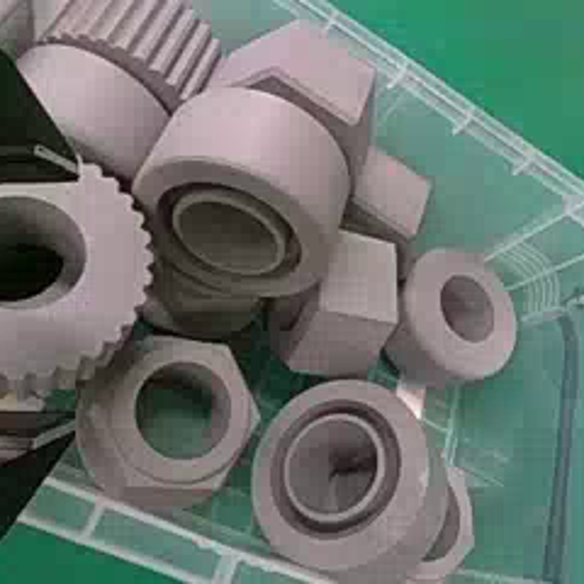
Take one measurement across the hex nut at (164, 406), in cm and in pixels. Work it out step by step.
Physical size: about 8.5 cm
Opposite edges: (164, 337), (164, 504)
Size in the image = 504 - 337 = 167 px
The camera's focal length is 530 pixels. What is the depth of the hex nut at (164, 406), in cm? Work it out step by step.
Depth = focal length * physical size / size in the image = 530 * 8.5 / 167 = 27.0 cm
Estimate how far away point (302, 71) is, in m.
0.26
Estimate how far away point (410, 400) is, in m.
0.39
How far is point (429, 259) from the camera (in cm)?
37.3
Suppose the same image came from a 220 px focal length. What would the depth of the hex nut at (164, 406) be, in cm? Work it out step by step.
Depth = focal length * physical size / size in the image = 220 * 8.5 / 167 = 11.2 cm
